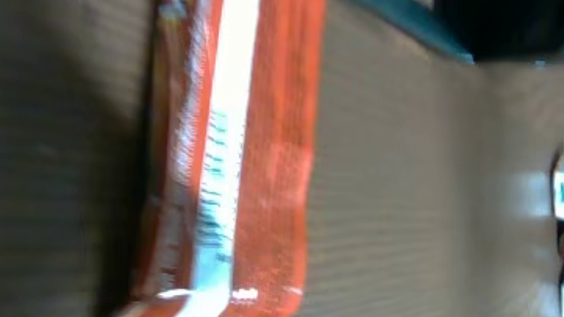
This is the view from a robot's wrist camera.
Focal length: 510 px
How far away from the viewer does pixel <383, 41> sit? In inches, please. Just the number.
9.3

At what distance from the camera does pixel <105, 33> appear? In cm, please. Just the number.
12.0

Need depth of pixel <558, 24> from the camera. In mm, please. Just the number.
131

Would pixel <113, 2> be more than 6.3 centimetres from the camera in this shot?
Yes.

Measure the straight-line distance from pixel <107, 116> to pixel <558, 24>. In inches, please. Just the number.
4.5

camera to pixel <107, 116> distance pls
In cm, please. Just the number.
12.0

